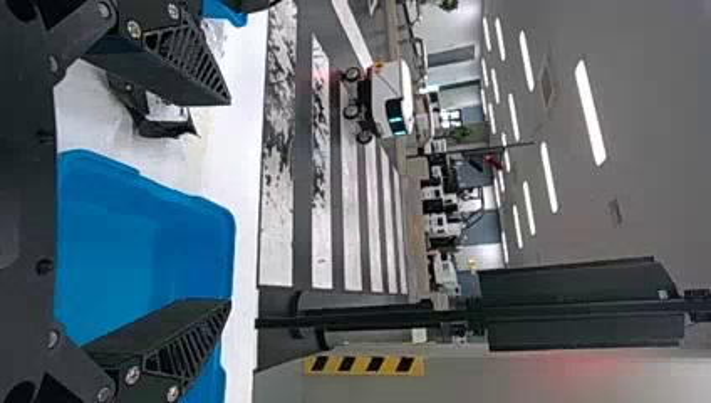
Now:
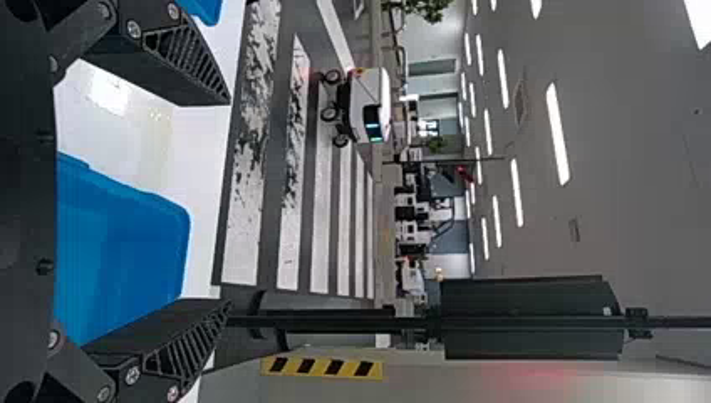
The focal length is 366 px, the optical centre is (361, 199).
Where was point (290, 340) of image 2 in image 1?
[329, 338]
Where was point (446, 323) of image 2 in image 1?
[489, 314]
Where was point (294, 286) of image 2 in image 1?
[329, 284]
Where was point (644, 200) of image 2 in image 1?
[694, 175]
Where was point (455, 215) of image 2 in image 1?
[484, 205]
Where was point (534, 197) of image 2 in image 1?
[568, 180]
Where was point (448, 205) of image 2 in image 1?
[477, 195]
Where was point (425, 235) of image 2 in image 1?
[455, 227]
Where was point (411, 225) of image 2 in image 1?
[440, 218]
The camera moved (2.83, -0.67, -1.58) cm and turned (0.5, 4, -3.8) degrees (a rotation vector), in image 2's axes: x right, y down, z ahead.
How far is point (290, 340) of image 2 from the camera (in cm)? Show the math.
Match in image 1: (329, 338)
Lens distortion: small
With the camera's turn undone = (329, 338) rotated by (-0.5, -4, 3.8) degrees = (294, 340)
Disparity in x = 294 - 290 = 4 px, too small to triangulate
Depth ≈ 285.5 cm
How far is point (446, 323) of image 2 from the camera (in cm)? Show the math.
Match in image 1: (489, 314)
Lens distortion: small
With the camera's turn undone = (489, 314) rotated by (-0.5, -4, 3.8) degrees = (454, 322)
Disparity in x = 454 - 446 = 8 px, too small to triangulate
Depth ≈ 152.8 cm
